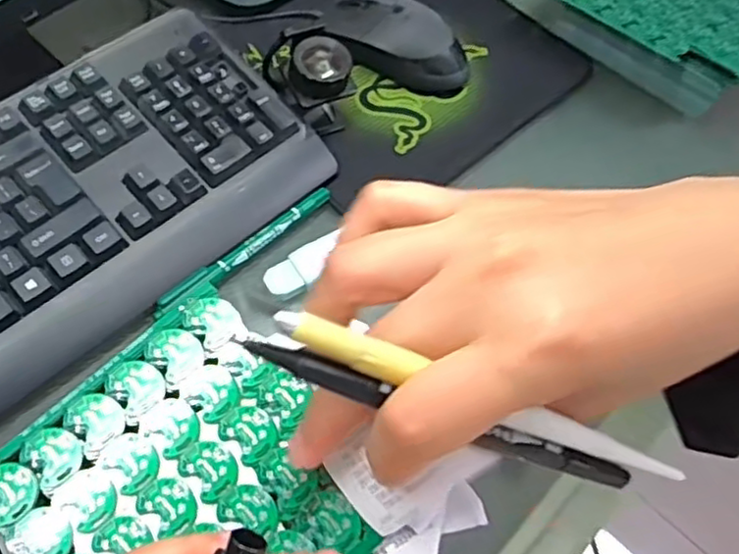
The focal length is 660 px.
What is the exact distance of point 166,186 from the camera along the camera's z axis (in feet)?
1.25

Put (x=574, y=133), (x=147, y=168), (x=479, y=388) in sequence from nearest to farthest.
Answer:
(x=479, y=388)
(x=147, y=168)
(x=574, y=133)

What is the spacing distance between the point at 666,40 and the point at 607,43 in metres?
0.04

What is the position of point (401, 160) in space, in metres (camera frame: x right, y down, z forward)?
(0.018, -0.079, 0.472)

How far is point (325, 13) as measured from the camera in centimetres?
51.0

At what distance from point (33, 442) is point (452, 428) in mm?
159

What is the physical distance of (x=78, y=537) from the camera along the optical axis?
0.723 ft

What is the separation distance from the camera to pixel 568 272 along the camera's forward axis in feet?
0.62

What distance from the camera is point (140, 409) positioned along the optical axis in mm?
246

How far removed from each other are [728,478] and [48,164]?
108.5 centimetres

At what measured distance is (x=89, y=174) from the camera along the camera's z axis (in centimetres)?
37.3

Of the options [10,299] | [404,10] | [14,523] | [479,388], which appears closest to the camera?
[479,388]

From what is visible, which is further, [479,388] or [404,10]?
[404,10]

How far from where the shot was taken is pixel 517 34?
56.8 centimetres

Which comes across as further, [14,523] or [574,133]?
[574,133]

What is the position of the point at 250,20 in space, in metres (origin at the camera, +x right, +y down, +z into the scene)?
(-0.093, -0.196, 0.510)

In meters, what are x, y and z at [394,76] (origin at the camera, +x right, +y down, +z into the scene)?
(0.014, -0.144, 0.503)

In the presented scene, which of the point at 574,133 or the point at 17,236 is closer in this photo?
the point at 17,236

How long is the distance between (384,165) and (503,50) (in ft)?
0.50

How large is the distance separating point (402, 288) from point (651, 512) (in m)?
1.14

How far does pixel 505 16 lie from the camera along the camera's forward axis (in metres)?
0.57

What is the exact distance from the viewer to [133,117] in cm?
39.7

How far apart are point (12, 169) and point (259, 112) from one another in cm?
15.7
